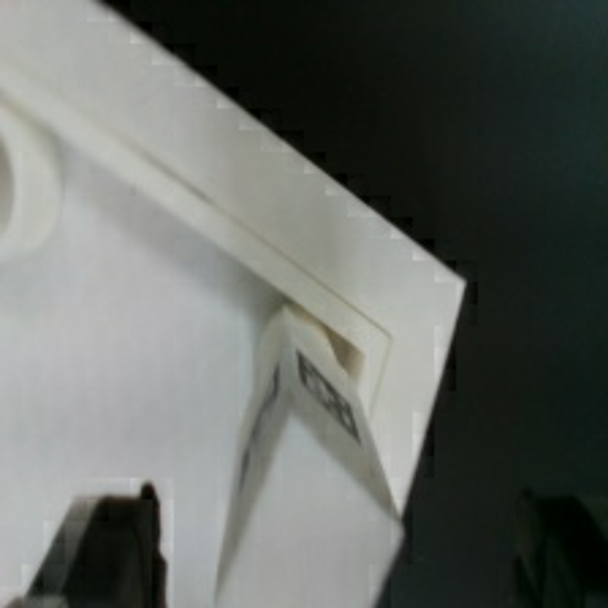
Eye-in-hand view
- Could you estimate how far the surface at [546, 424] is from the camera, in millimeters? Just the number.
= 190
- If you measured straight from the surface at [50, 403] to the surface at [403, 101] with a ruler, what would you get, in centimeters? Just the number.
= 15.4
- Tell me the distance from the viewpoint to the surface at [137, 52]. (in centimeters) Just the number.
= 13.3
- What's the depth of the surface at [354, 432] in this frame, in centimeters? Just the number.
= 11.2
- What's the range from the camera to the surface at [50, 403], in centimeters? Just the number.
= 16.8
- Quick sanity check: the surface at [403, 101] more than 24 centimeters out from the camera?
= No
